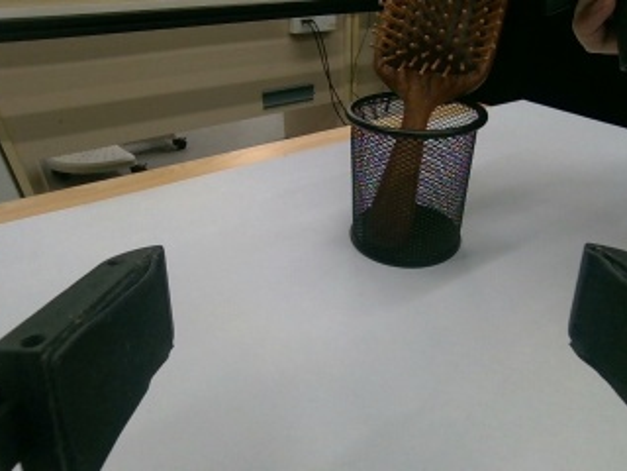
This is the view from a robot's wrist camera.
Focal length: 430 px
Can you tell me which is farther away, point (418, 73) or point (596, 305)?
point (418, 73)
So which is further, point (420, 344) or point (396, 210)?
point (396, 210)
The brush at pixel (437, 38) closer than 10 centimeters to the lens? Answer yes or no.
no
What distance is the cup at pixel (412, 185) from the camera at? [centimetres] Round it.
26 centimeters
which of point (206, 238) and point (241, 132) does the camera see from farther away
point (241, 132)
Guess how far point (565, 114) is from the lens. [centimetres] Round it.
56 centimeters
